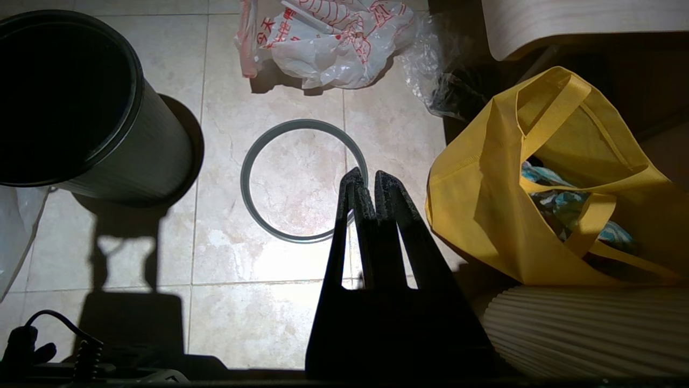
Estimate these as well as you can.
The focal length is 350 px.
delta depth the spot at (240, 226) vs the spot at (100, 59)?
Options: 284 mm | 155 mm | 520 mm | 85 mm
155 mm
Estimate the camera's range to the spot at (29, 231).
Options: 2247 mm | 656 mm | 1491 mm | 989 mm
656 mm
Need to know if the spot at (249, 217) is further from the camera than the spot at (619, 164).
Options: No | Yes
Yes
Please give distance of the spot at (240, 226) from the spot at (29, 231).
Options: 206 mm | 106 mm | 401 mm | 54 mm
401 mm
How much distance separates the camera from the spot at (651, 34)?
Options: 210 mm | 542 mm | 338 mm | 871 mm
338 mm
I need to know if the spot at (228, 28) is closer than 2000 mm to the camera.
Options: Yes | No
Yes
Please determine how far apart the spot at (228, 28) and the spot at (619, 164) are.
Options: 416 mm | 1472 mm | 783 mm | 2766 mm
783 mm
